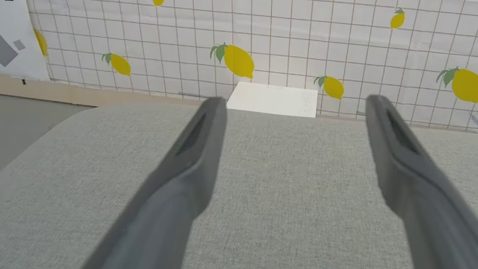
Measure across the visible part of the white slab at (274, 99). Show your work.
Actual span ≈ 20.7 cm
Endpoints: (232, 94), (316, 104)
Apparent span = √((316 − 232)² + (104 − 94)²) = 85 px
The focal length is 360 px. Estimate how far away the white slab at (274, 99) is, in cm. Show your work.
Distance from the camera = focal length × actual span ÷ apparent span = 360 × 20.7 ÷ 85 = 87.7 cm
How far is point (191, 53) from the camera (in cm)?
92.4
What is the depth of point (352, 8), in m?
0.821
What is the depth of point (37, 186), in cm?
30.7
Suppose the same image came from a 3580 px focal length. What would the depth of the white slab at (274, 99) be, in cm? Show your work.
Distance from the camera = focal length × actual span ÷ apparent span = 3580 × 20.7 ÷ 85 = 871.8 cm
